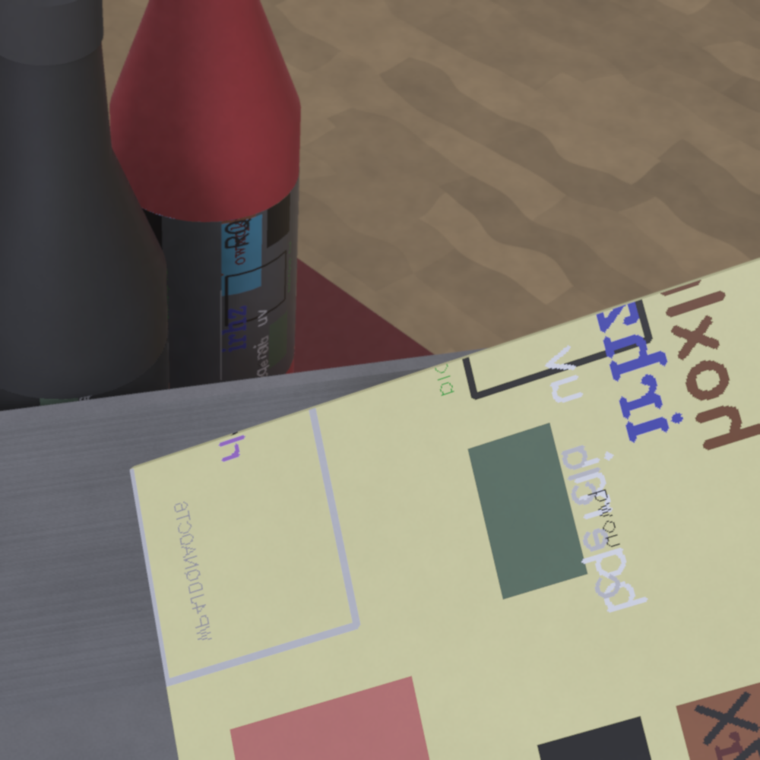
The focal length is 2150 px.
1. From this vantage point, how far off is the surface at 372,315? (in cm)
Around 81.9 cm.
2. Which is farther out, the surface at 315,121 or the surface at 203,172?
The surface at 315,121 sits farther back.
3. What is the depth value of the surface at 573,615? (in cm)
42.8 cm or so.
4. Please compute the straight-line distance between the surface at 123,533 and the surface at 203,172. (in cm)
Just about 11.5 cm.
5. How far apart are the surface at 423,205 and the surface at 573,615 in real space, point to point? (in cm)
I get 184.8 cm.
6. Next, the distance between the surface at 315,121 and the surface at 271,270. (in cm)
About 170.4 cm, straight-line.
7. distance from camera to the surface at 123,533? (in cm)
Roughly 62.0 cm from the viewpoint.
